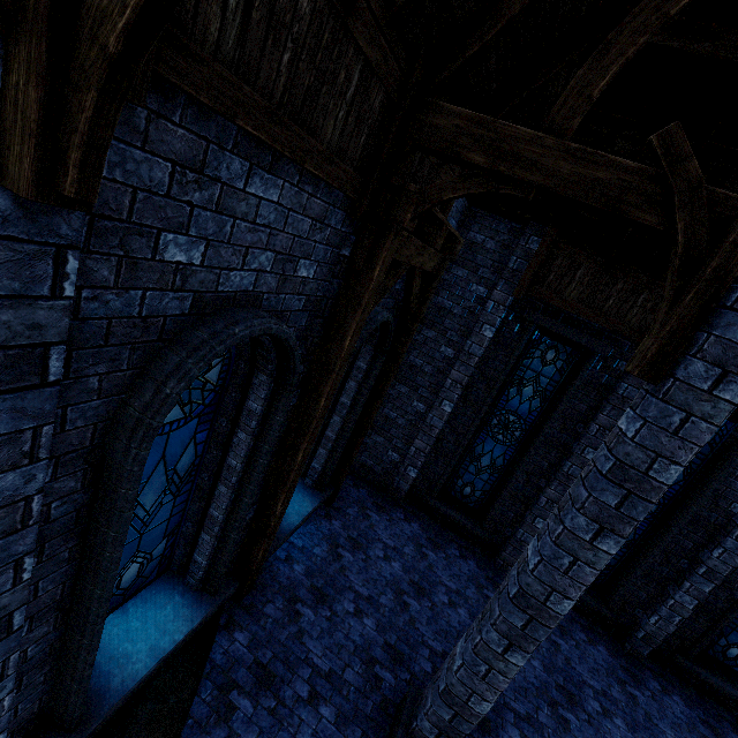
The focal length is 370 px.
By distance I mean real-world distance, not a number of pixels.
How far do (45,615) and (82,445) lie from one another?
1560 millimetres

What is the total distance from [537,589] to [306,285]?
12.5 feet

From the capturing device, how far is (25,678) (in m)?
2.91

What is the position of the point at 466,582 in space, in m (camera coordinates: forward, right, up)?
(7.95, 2.10, -4.61)

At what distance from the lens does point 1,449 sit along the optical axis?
72.2 inches

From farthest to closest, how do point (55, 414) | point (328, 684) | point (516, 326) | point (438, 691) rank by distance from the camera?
point (516, 326) → point (328, 684) → point (438, 691) → point (55, 414)

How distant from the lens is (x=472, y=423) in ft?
28.3

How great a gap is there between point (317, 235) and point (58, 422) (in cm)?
243

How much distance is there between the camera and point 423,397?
8.83 meters

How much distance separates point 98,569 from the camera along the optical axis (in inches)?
108

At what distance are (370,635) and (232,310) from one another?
19.3ft

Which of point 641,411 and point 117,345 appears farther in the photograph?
point 641,411

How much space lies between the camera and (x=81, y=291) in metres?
1.87

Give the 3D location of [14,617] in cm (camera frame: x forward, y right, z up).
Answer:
(242, -233, -163)

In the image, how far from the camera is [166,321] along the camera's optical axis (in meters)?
2.42

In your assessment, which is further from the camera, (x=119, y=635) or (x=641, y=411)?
(x=119, y=635)

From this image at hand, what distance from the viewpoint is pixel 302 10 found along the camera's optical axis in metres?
2.14

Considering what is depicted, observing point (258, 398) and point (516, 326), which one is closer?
point (258, 398)

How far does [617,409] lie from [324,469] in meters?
5.97

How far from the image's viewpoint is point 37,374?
1.81 meters

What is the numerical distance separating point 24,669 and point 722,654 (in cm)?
1180

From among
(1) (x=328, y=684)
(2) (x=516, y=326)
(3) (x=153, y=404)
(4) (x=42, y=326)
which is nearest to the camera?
(4) (x=42, y=326)

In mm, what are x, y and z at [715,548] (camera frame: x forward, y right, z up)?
(7113, 6680, -3457)
